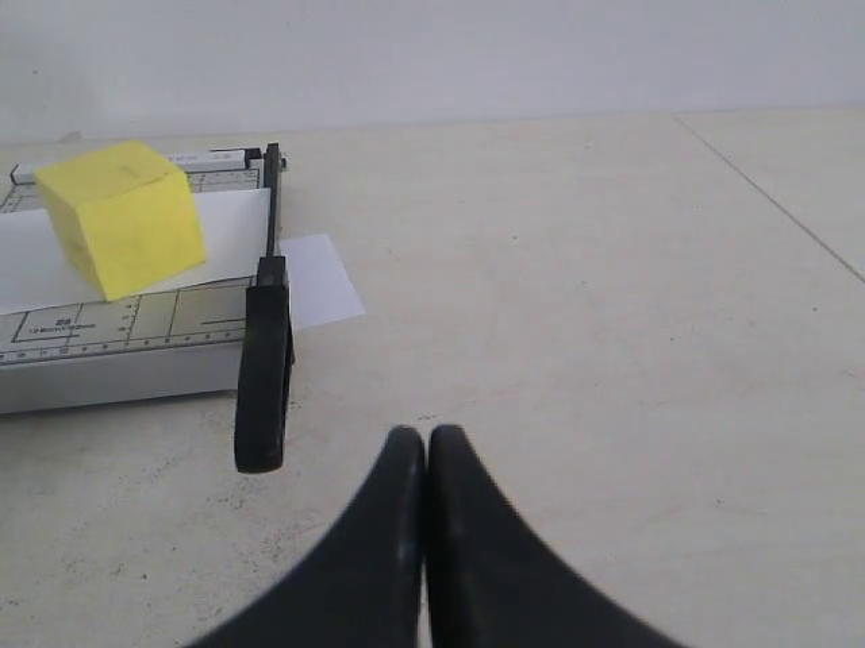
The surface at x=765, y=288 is 0.0 cm above the table.
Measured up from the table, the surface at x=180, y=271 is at 3.9 cm.
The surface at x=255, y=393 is 6.6 cm above the table.
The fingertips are 17.1 cm off the table.
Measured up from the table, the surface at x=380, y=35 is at 9.0 cm.
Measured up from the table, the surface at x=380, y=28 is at 9.6 cm.
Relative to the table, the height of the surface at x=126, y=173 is 9.9 cm.
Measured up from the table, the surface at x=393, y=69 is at 5.9 cm.
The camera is 26.9 cm above the table.
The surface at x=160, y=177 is 10.0 cm above the table.
